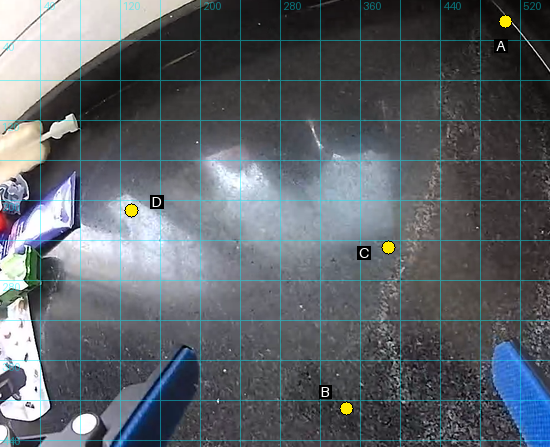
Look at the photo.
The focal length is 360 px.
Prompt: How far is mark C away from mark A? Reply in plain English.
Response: About 17 cm apart.

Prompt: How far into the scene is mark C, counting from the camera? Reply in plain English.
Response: Roughly 18 cm from the viewpoint.

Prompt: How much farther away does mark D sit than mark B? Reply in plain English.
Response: The gap is 9 cm.

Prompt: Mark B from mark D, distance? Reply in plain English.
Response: Roughly 19 cm in a straight line.

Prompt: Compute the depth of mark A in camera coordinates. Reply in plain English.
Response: 17 cm from the camera.

